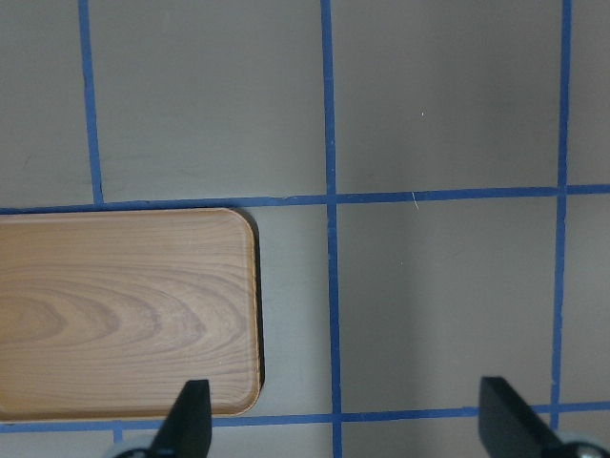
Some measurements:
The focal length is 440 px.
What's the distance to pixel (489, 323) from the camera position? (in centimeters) ~47.5 cm
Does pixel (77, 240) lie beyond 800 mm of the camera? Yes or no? no
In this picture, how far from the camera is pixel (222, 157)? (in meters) ~0.455 m
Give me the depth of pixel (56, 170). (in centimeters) ~45.5 cm
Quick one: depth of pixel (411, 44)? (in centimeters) ~44.6 cm
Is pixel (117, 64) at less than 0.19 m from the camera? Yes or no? no
